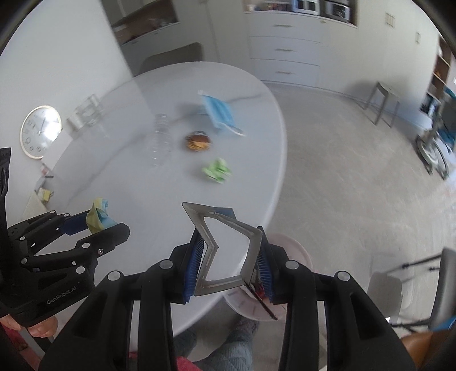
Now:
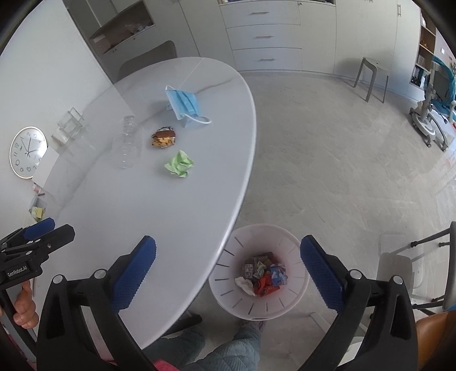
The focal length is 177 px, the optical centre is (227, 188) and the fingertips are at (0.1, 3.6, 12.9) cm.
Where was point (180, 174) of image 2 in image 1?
[218, 180]
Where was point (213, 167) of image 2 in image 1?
[247, 178]
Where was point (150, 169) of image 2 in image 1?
[183, 170]
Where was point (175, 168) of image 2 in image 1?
[213, 173]
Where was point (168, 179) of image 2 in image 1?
[204, 183]
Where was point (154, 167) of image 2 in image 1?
[188, 168]
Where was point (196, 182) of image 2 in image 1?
[232, 190]
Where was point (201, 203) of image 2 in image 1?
[237, 209]
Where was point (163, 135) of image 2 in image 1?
[198, 139]
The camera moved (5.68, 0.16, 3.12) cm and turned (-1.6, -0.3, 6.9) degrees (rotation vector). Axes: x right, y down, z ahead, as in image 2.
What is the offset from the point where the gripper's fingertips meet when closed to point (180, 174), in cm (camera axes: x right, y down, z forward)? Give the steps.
In image 1: (218, 180)
Lens distortion: small
Without the rotation = (218, 180) rotated by (1.6, 0.3, -6.9) degrees = (218, 176)
Disparity in x = 218 - 180 = 38 px
Pixels from centre = 218 - 227 = -9 px
Depth = (focal length · move right - pixels from centre · move ahead) / disparity = (177 · 5.68 - (-9) · 3.12) / 38 = (1005.36 - (-28.08)) / 38 = 1033.44 / 38 = 27.2 cm
Right of the camera ≈ -7.4 cm
Down from the camera ≈ -2.2 cm
From the fingertips = (right, down, depth) - fingertips = (-7.4, -2.2, 27.2) - (0.1, 3.6, 12.9) = (-7.5, -5.8, 14.3) cm
Is that point where the fingertips would close? no
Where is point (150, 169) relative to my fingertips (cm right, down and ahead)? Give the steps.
In image 1: (183, 170)
Lens distortion: too large to triangulate
Depth ≈ 31.3 cm
Right of the camera ≈ -14.8 cm
Down from the camera ≈ -3.7 cm
From the fingertips = (right, down, depth) - fingertips = (-14.8, -3.7, 31.3) - (0.1, 3.6, 12.9) = (-14.9, -7.3, 18.4) cm
Is that point where the fingertips would close? no
